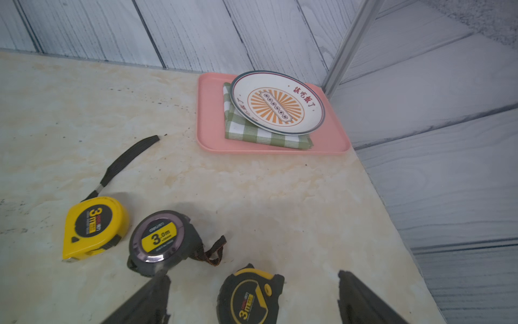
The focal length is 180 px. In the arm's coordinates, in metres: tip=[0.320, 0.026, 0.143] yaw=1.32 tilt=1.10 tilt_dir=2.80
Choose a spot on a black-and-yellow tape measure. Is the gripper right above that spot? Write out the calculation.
Black-and-yellow tape measure: at (249, 297)
Going straight down, the gripper lands at: (237, 293)
Error right in the picture ~ 0.012 m
Error up in the picture ~ -0.003 m
Picture right, in the arm's axes = (cos(yaw), sin(yaw)) = (cos(1.32), sin(1.32)) = (0.248, 0.969)
Picture up, in the arm's axes = (-sin(yaw), cos(yaw)) = (-0.969, 0.248)
Move = error right * picture right + error up * picture up = 0.012 * (0.248, 0.969) + (-0.003) * (-0.969, 0.248) = (0.006, 0.011) m
New position = tip + move = (0.320, 0.026) + (0.006, 0.011) = (0.326, 0.037) m
Distance to move = sqrt(0.006**2 + 0.011**2) = 0.013 m
Lined up (within 0.02 m)? 0.013 < 0.02, so yes
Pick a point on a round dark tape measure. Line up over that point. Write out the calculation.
Round dark tape measure: at (162, 241)
Going straight down, the gripper lands at: (237, 293)
Error right in the picture ~ -0.079 m
Error up in the picture ~ 0.040 m
Picture right, in the arm's axes = (cos(yaw), sin(yaw)) = (cos(1.32), sin(1.32)) = (0.248, 0.969)
Picture up, in the arm's axes = (-sin(yaw), cos(yaw)) = (-0.969, 0.248)
Move = error right * picture right + error up * picture up = -0.079 * (0.248, 0.969) + 0.040 * (-0.969, 0.248) = (-0.058, -0.067) m
New position = tip + move = (0.320, 0.026) + (-0.058, -0.067) = (0.262, -0.041) m
Distance to move = sqrt((-0.058)**2 + (-0.067)**2) = 0.089 m
Lined up before moving (within 0.02 m)? 0.089 >= 0.02, so no
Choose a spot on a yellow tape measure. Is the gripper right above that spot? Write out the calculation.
Yellow tape measure: at (95, 227)
Going straight down, the gripper lands at: (237, 293)
Error right in the picture ~ -0.155 m
Error up in the picture ~ 0.053 m
Picture right, in the arm's axes = (cos(yaw), sin(yaw)) = (cos(1.32), sin(1.32)) = (0.248, 0.969)
Picture up, in the arm's axes = (-sin(yaw), cos(yaw)) = (-0.969, 0.248)
Move = error right * picture right + error up * picture up = -0.155 * (0.248, 0.969) + 0.053 * (-0.969, 0.248) = (-0.090, -0.137) m
New position = tip + move = (0.320, 0.026) + (-0.090, -0.137) = (0.230, -0.111) m
Distance to move = sqrt((-0.090)**2 + (-0.137)**2) = 0.164 m
Lined up (within 0.02 m)? 0.164 >= 0.02, so no
